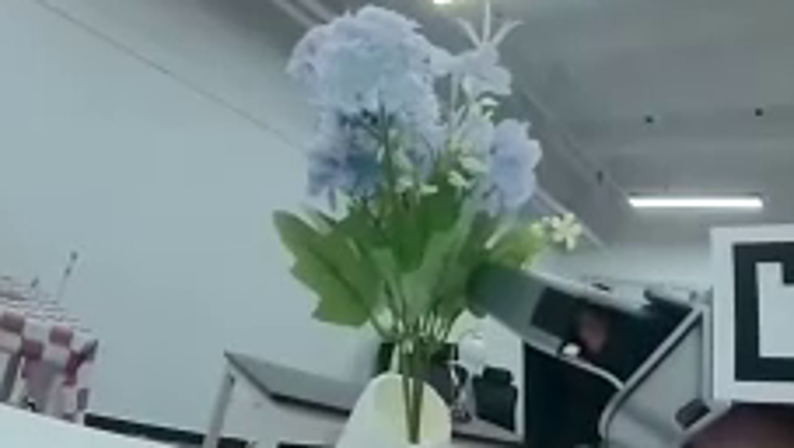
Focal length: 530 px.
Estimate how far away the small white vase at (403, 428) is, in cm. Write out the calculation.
Actual size ~ 5.7 cm
Endpoints: (344, 428), (449, 428)
Size in pixels = 449 - 344 = 105 px
Depth = focal length * actual size / size in pixels = 530 * 5.7 / 105 = 28.8 cm
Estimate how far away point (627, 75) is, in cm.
410.5
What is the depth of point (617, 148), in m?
5.097
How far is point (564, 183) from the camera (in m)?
5.452
